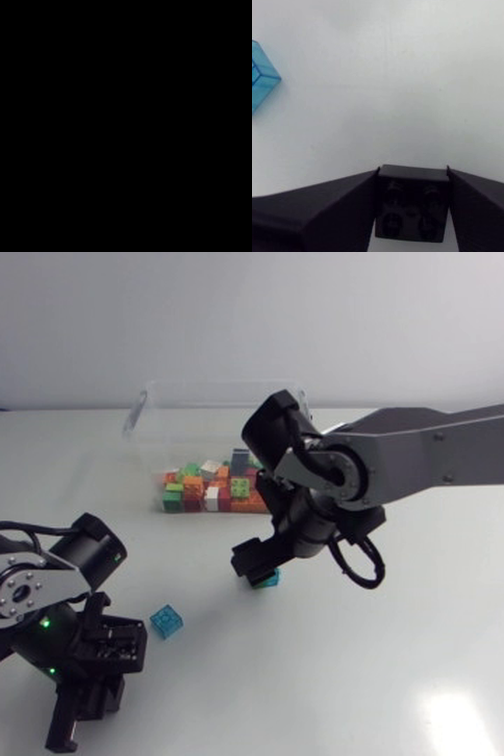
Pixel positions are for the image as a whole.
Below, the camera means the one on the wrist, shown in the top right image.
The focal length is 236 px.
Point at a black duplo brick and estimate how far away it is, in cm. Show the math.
Location: (414, 212)
Edge pixels: (378, 201), (448, 207)
Size in the image = sqrt((448 - 378)**2 + (207 - 201)**2) = 70 px
True size ~ 2.9 cm
Depth = focal length * true size / size in the image = 236 * 2.9 / 70 = 9.8 cm
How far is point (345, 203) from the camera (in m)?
0.06
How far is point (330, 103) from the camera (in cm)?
11.4
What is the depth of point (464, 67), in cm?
11.3
